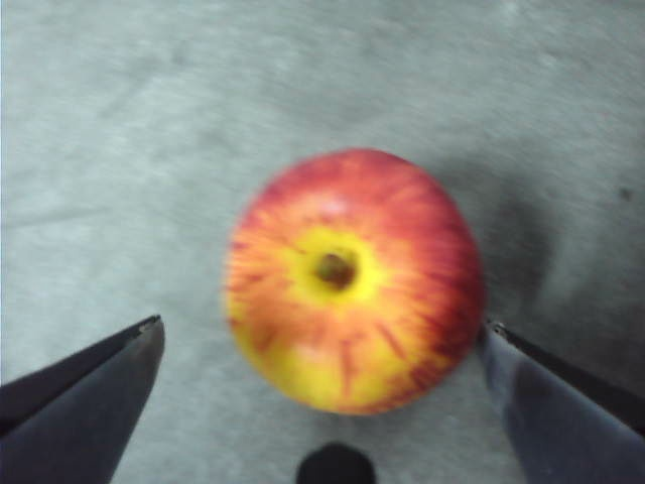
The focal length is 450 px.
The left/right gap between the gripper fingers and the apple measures 6 mm to the right.
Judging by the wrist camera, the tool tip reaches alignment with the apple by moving up.
